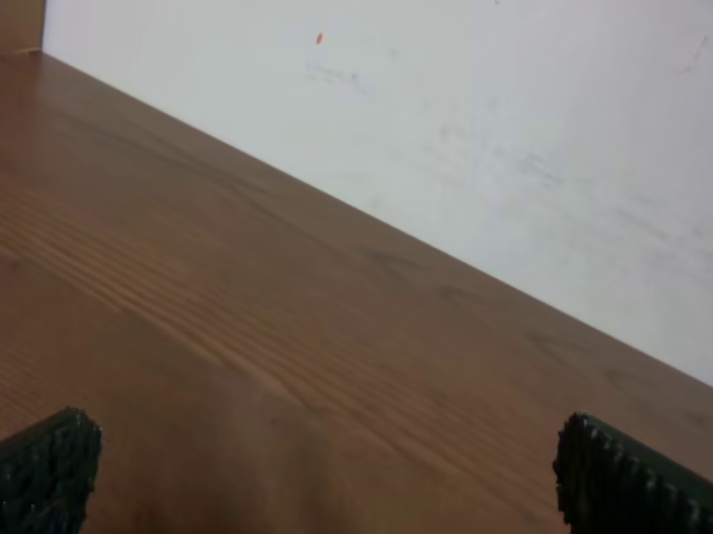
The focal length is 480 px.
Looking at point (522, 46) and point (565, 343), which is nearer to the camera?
point (522, 46)

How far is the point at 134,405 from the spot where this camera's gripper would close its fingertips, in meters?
0.216

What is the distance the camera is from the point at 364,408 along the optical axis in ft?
1.128

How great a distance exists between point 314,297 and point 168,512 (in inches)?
8.82

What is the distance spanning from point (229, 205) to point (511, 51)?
0.339 meters

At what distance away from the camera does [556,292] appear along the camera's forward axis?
2.030 feet

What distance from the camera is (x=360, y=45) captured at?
54.3 centimetres

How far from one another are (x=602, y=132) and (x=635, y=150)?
0.040 meters

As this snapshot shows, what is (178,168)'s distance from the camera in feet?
1.684

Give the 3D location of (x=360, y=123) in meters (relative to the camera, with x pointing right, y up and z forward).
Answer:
(0.003, 0.171, 0.578)

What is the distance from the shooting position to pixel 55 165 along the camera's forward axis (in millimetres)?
423

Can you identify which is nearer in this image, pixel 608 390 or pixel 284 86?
pixel 608 390

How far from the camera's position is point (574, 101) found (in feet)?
1.726

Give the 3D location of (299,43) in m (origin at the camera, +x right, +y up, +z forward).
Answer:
(-0.067, 0.259, 0.554)

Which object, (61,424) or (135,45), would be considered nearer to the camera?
(61,424)

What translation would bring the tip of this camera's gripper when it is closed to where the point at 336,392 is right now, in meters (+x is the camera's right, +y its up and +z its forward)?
(-0.009, -0.056, 0.250)

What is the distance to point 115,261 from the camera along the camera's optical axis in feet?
1.169

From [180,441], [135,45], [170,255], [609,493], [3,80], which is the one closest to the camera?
[609,493]

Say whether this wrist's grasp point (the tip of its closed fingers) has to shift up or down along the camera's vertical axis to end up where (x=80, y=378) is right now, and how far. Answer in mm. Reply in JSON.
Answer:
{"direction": "down", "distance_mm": 31}

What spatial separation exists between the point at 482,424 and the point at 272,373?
0.171 metres

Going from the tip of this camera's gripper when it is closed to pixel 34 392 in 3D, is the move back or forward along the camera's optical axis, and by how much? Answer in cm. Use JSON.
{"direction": "forward", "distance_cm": 15.3}

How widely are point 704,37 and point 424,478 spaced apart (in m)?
0.498

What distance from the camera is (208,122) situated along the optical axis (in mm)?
613

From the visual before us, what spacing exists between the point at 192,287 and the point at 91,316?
0.081 meters

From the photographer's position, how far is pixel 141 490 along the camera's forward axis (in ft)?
0.764

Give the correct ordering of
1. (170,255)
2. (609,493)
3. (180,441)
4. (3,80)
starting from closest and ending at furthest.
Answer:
(609,493), (180,441), (170,255), (3,80)

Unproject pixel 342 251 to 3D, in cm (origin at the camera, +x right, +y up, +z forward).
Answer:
(-1.6, 1.6, 51.6)
